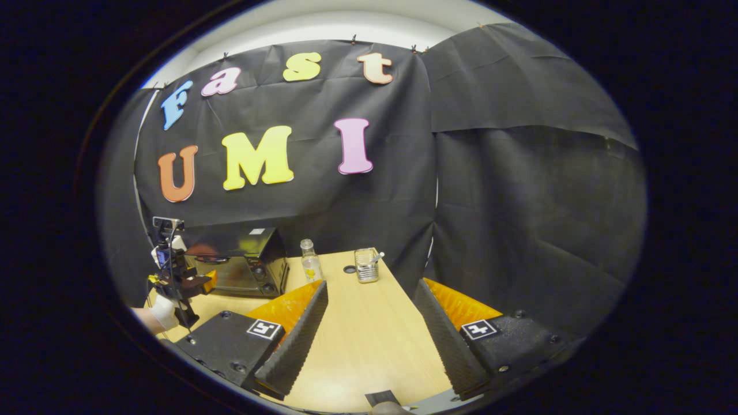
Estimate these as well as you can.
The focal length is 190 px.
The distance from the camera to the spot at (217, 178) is 648 mm.
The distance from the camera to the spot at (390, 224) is 968 mm.
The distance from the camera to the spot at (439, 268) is 1031 mm.
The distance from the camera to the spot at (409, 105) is 848 mm.
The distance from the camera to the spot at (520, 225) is 509 mm.
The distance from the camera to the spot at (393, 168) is 906 mm.
